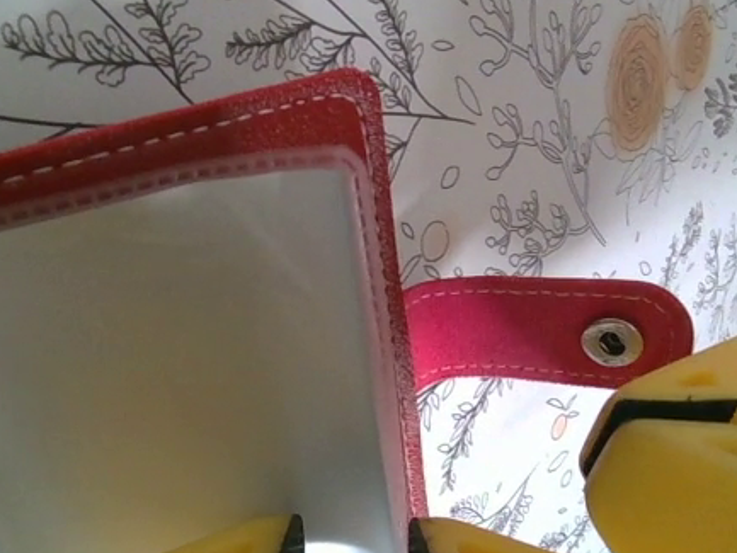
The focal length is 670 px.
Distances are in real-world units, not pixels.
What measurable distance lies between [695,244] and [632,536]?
0.199 m

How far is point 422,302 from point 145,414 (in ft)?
0.184

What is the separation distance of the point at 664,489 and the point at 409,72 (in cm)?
8.5

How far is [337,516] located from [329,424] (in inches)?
0.68

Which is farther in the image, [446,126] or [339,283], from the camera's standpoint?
[446,126]

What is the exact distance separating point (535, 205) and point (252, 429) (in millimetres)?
102

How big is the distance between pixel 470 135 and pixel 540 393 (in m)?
0.082

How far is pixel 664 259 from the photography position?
23.7cm

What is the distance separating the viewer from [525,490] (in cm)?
19.3

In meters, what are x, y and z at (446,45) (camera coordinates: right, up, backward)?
(0.015, 0.046, -0.134)

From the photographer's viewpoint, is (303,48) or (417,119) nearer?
(303,48)

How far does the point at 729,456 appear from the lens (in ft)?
0.251

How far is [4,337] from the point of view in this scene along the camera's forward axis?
0.077m

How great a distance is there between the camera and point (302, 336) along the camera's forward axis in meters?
0.096

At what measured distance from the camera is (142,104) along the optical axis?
0.091m

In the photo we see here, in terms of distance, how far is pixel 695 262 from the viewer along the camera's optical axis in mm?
259

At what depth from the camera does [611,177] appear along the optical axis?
196 mm

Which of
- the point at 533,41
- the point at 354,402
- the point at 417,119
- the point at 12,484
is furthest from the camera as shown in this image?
the point at 533,41

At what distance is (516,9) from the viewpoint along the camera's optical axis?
0.489 ft

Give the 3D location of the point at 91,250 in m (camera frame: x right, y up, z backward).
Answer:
(-0.034, 0.003, -0.080)

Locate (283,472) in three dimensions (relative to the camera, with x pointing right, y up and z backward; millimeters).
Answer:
(-13, -30, -101)

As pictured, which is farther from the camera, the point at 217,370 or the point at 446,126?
the point at 446,126

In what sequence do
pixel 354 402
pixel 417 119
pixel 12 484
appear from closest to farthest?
1. pixel 12 484
2. pixel 354 402
3. pixel 417 119
